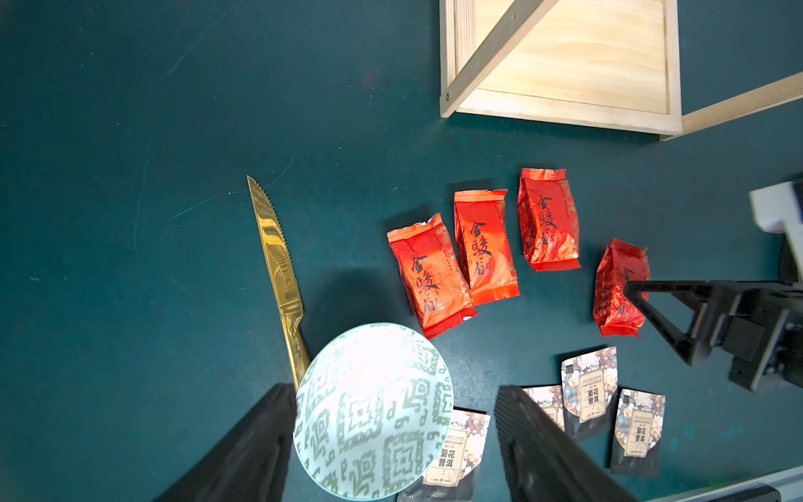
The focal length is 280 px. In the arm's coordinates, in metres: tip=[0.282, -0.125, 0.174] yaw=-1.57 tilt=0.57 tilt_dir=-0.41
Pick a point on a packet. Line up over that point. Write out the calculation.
Packet: pixel (481, 236)
Going straight down, the gripper lands at: (352, 311)
Offset right in the picture ~ 0.119 m
Offset up in the picture ~ 0.064 m
Picture right, in the arm's axes = (cos(yaw), sin(yaw)) = (cos(-1.57), sin(-1.57)) = (0.001, -1.000)
Picture up, in the arm's axes = (-sin(yaw), cos(yaw)) = (1.000, 0.001)
Move = offset right * picture right + offset up * picture up = 0.119 * (0.001, -1.000) + 0.064 * (1.000, 0.001) = (0.064, -0.119) m
Target = tip + move = (0.282, -0.125) + (0.064, -0.119) = (0.346, -0.244) m
Length of the move = sqrt(0.064**2 + (-0.119)**2) = 0.135 m
Lined up before moving (within 0.02 m)? 0.135 >= 0.02, so no
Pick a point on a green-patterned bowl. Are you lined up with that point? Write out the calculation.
Green-patterned bowl: pixel (374, 389)
Going straight down, the gripper lands at: (352, 311)
Offset right in the picture ~ 0.020 m
Offset up in the picture ~ -0.064 m
Picture right, in the arm's axes = (cos(yaw), sin(yaw)) = (cos(-1.57), sin(-1.57)) = (0.001, -1.000)
Picture up, in the arm's axes = (-sin(yaw), cos(yaw)) = (1.000, 0.001)
Move = offset right * picture right + offset up * picture up = 0.020 * (0.001, -1.000) + (-0.064) * (1.000, 0.001) = (-0.064, -0.020) m
Target = tip + move = (0.282, -0.125) + (-0.064, -0.020) = (0.218, -0.145) m
Length of the move = sqrt((-0.064)**2 + (-0.020)**2) = 0.067 m
Lined up (within 0.02 m)? 0.067 >= 0.02, so no
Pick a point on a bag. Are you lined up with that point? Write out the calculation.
Bag: pixel (548, 213)
Going straight down, the gripper lands at: (352, 311)
Offset right in the picture ~ 0.192 m
Offset up in the picture ~ 0.086 m
Picture right, in the arm's axes = (cos(yaw), sin(yaw)) = (cos(-1.57), sin(-1.57)) = (0.001, -1.000)
Picture up, in the arm's axes = (-sin(yaw), cos(yaw)) = (1.000, 0.001)
Move = offset right * picture right + offset up * picture up = 0.192 * (0.001, -1.000) + 0.086 * (1.000, 0.001) = (0.086, -0.192) m
Target = tip + move = (0.282, -0.125) + (0.086, -0.192) = (0.368, -0.317) m
Length of the move = sqrt(0.086**2 + (-0.192)**2) = 0.210 m
Lined up (within 0.02 m)? 0.210 >= 0.02, so no
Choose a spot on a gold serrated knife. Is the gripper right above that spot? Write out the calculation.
Gold serrated knife: pixel (274, 246)
Going straight down, the gripper lands at: (352, 311)
Offset right in the picture ~ -0.066 m
Offset up in the picture ~ 0.055 m
Picture right, in the arm's axes = (cos(yaw), sin(yaw)) = (cos(-1.57), sin(-1.57)) = (0.001, -1.000)
Picture up, in the arm's axes = (-sin(yaw), cos(yaw)) = (1.000, 0.001)
Move = offset right * picture right + offset up * picture up = -0.066 * (0.001, -1.000) + 0.055 * (1.000, 0.001) = (0.055, 0.066) m
Target = tip + move = (0.282, -0.125) + (0.055, 0.066) = (0.337, -0.059) m
Length of the move = sqrt(0.055**2 + 0.066**2) = 0.086 m
Lined up (within 0.02 m)? 0.086 >= 0.02, so no
